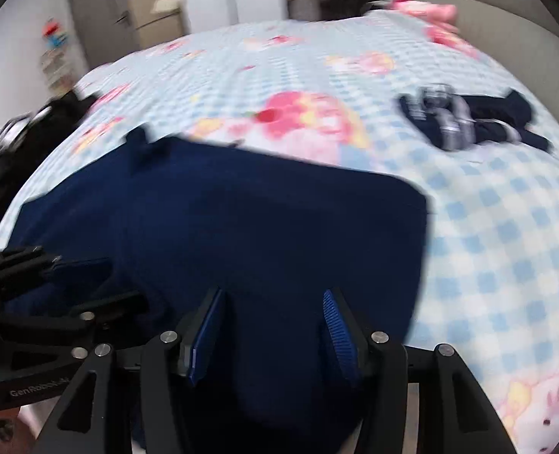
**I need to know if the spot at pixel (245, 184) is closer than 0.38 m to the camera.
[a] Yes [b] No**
[a]

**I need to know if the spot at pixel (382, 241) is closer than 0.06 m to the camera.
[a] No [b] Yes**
[a]

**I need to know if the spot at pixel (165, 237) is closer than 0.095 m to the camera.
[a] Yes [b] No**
[b]

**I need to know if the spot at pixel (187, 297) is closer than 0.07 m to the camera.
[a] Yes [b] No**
[b]

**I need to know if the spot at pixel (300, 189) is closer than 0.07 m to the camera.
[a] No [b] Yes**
[a]

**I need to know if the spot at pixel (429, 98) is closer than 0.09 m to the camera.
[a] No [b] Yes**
[a]

